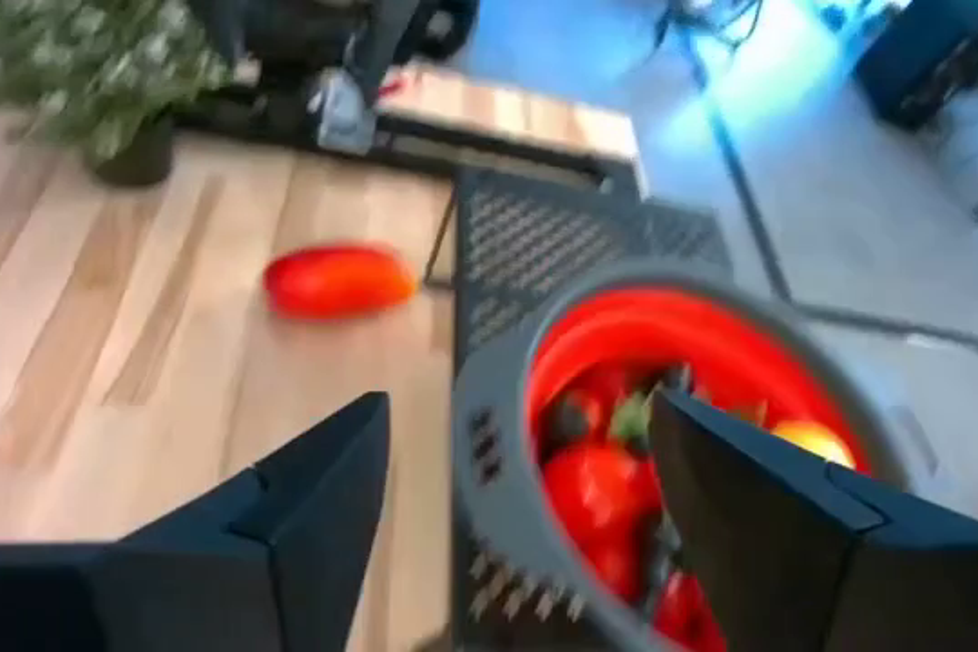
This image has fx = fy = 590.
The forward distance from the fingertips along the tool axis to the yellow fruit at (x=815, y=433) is 6.2 in.
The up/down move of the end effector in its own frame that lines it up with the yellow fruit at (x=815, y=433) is 3.8 in down.
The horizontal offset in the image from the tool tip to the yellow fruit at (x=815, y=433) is 6.2 in to the right.
